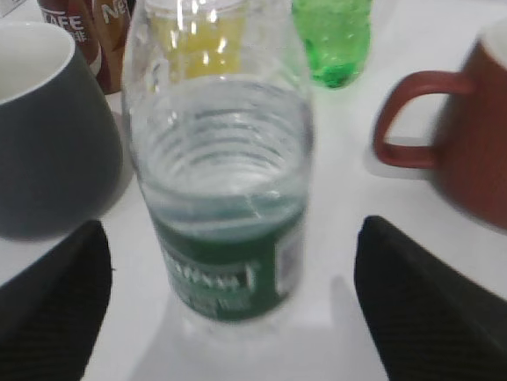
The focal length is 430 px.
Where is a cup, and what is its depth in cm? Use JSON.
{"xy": [39, 150], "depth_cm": 17.5}
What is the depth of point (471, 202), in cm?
19.8
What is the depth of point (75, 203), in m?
0.20
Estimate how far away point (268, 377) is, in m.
0.16
